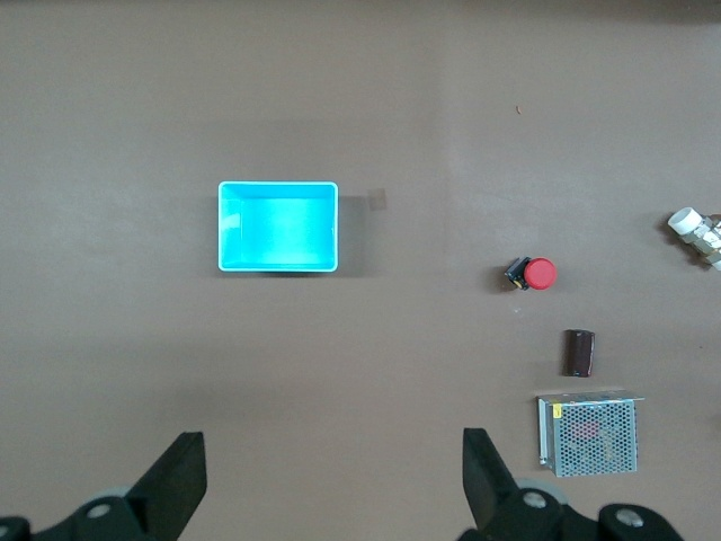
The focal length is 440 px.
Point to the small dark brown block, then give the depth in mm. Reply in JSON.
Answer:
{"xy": [580, 352], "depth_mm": 585}

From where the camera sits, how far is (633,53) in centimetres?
59.6

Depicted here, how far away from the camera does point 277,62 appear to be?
0.590m

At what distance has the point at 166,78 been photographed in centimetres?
58.8

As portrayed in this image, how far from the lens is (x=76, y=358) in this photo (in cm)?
59.3

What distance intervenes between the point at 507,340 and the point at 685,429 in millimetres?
284

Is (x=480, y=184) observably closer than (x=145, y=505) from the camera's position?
No

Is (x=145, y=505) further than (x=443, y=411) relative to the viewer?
No

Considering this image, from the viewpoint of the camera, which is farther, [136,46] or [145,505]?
[136,46]

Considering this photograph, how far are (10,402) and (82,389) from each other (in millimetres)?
99

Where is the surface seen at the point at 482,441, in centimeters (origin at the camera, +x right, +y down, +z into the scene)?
(3.7, 5.2, 13.7)

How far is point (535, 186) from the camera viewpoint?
599 millimetres

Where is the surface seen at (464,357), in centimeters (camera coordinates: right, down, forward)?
(13.9, 11.4, 60.2)

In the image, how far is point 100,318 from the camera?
1.945ft

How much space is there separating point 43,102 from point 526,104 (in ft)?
2.158

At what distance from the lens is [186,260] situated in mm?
593

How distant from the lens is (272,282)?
1.954 feet

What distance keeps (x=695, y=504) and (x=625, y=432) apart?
6.51 inches
